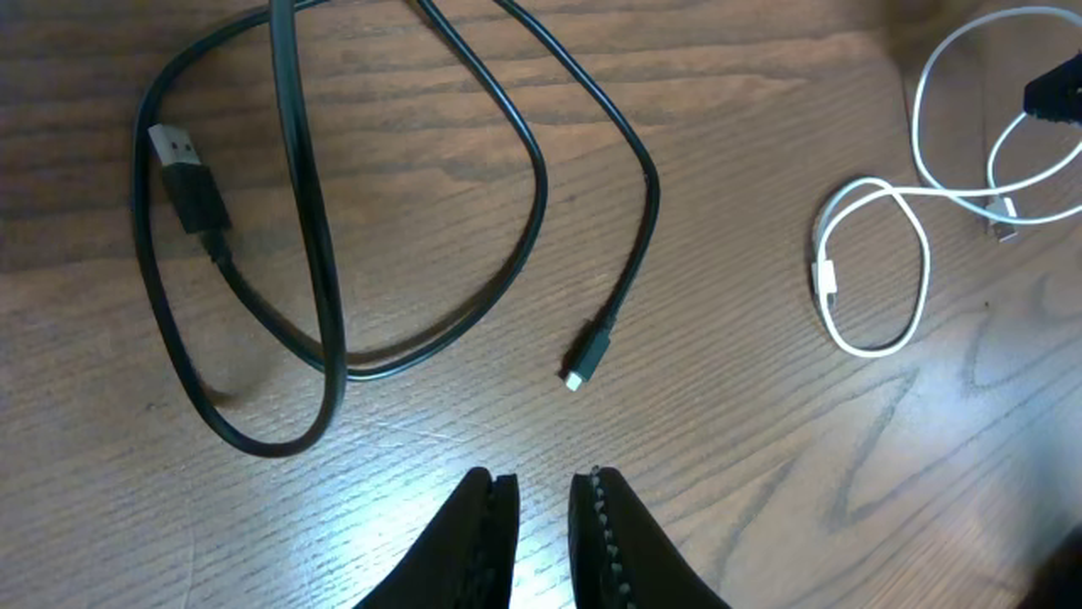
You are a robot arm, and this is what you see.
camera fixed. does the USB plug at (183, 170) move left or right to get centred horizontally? right
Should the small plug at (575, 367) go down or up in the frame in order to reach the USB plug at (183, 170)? up
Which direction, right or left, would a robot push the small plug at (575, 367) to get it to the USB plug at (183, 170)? left
